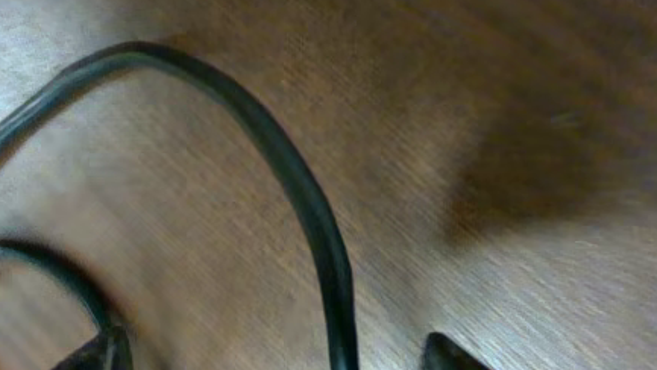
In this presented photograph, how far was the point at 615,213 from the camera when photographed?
0.355 feet

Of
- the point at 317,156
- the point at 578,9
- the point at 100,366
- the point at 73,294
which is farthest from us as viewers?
the point at 73,294

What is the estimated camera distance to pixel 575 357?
0.12m

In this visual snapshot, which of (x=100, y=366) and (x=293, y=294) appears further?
(x=293, y=294)

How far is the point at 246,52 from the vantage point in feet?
0.39

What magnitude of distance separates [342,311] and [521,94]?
63mm

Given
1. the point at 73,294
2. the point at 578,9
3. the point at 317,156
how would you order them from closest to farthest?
the point at 578,9, the point at 317,156, the point at 73,294

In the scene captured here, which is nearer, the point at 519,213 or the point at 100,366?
the point at 100,366

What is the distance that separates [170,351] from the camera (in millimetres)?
150

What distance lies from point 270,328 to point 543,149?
3.28 inches

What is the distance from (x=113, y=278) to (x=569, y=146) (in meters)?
0.13

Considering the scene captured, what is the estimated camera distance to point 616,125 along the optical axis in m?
0.10

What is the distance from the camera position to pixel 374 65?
11.2 centimetres

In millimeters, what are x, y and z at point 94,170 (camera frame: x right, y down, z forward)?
(-69, -4, 140)

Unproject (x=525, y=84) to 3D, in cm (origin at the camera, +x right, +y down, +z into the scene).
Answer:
(4.0, -2.1, 10.6)

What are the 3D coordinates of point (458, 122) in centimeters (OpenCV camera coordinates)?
(2.8, -1.4, 11.1)

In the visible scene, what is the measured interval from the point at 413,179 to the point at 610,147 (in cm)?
4.0

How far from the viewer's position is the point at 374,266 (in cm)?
12.5

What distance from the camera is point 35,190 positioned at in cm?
14.8

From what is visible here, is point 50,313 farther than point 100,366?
Yes

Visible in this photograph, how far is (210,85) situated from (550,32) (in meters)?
0.08

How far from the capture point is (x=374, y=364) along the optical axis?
0.13 metres
